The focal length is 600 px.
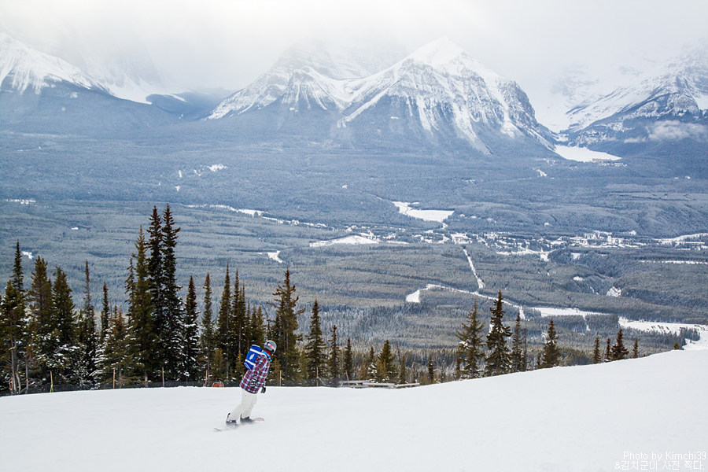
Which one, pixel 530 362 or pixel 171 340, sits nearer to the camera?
pixel 171 340

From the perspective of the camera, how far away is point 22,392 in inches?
1309

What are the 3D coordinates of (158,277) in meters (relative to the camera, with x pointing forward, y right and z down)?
(35.84, -11.71, 2.47)

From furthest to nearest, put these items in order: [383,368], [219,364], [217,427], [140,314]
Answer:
[383,368]
[219,364]
[140,314]
[217,427]

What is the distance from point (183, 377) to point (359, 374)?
22.5m

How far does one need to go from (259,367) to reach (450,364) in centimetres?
6361

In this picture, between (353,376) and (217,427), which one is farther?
(353,376)

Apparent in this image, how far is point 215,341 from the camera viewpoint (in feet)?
144

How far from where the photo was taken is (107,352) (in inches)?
1407

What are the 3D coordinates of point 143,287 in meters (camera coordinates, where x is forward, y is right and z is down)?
(34.66, -12.18, 2.98)

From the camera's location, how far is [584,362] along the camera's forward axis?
74750mm

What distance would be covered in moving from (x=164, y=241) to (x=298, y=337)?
1295cm

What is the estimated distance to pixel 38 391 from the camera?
35.3 m

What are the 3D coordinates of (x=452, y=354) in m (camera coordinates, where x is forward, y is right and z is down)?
(78.06, 12.87, 15.44)

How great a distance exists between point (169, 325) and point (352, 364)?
26.0 m

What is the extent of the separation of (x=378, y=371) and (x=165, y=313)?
2007 cm

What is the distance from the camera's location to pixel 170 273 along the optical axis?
119ft

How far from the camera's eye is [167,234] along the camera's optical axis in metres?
37.3

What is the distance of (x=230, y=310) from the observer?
147 feet

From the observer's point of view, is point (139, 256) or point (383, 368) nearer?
point (139, 256)

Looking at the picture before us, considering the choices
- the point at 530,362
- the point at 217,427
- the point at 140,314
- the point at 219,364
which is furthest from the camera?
the point at 530,362

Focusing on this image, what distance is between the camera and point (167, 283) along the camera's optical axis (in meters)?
36.1

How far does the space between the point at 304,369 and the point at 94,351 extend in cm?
1487
